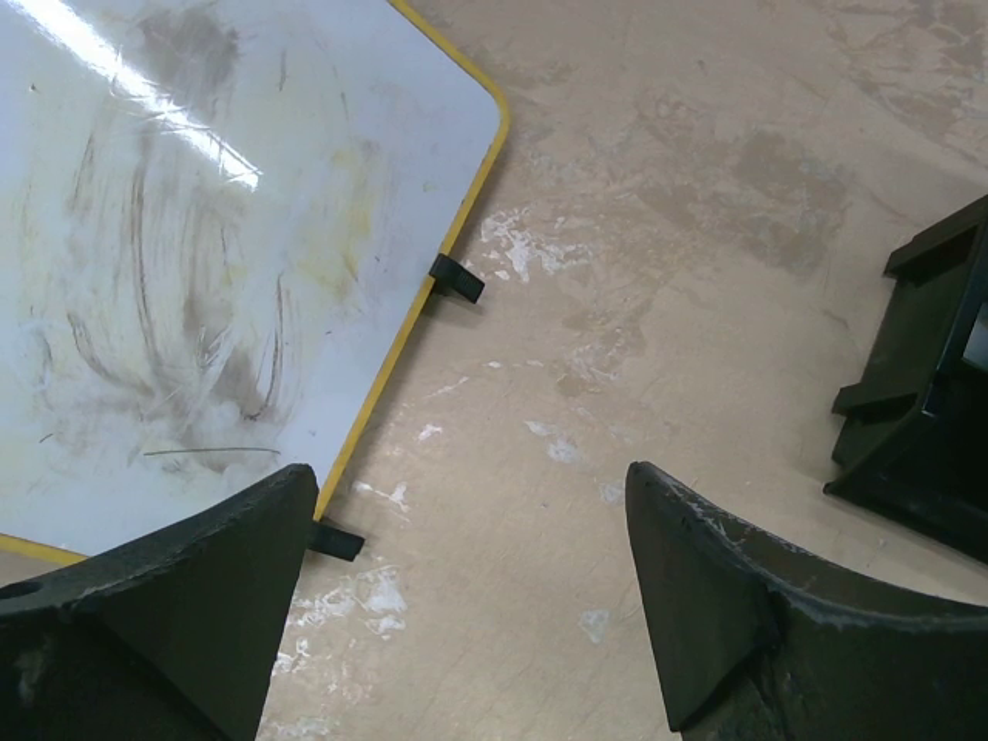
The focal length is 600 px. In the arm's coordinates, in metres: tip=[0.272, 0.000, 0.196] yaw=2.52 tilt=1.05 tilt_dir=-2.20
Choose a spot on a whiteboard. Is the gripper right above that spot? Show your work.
Whiteboard: pixel (186, 232)
Spot straight below the gripper: (479, 493)
Error right in the image: about -0.125 m
Error up in the image: about 0.108 m
Image right, in the arm's axes = (cos(yaw), sin(yaw)) = (cos(2.52), sin(2.52)) = (-0.813, 0.582)
Image up, in the arm's axes = (-sin(yaw), cos(yaw)) = (-0.582, -0.813)
Move = error right * image right + error up * image up = -0.125 * (-0.813, 0.582) + 0.108 * (-0.582, -0.813) = (0.039, -0.161) m
Goal = tip + move = (0.272, 0.000) + (0.039, -0.161) = (0.311, -0.161) m
Distance to move = sqrt(0.039^2 + (-0.161)^2) = 0.166 m
Lined up (within 0.02 m)? 0.166 >= 0.02, so no
